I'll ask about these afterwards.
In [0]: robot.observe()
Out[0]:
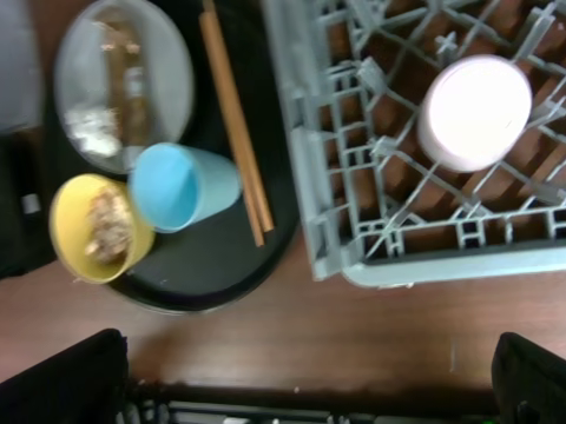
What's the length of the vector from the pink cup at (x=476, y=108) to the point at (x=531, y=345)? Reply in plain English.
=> It comes to 17.1 cm.
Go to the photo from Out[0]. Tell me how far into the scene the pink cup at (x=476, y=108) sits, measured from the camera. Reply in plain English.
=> 21.3 cm or so.
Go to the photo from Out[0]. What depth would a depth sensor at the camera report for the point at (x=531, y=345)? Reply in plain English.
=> Around 7.9 cm.
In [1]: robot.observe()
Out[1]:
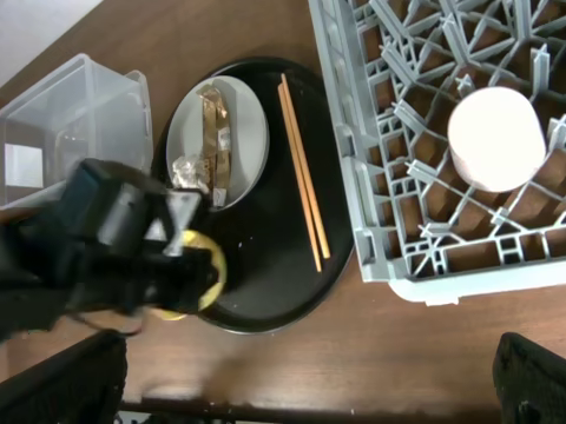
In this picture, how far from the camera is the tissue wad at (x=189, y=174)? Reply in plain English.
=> 53.9 cm or so.
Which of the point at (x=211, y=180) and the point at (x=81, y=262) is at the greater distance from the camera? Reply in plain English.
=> Farther: the point at (x=211, y=180)
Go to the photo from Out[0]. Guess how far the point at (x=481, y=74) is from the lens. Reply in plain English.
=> I'd say 20.9 cm.
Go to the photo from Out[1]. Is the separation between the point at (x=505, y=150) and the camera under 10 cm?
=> no
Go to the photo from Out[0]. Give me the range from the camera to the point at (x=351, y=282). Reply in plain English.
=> That's 37.3 cm.
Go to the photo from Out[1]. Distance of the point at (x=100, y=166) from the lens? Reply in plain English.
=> That's 29.6 cm.
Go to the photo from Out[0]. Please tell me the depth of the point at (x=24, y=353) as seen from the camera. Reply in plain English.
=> Around 60.0 cm.
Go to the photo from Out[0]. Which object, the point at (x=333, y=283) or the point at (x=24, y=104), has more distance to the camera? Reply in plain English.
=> Probably the point at (x=24, y=104).
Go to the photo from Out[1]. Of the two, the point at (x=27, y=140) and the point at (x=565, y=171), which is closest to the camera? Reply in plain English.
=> It's the point at (x=565, y=171).
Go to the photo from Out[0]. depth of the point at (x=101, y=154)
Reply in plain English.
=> That's 45.5 cm.
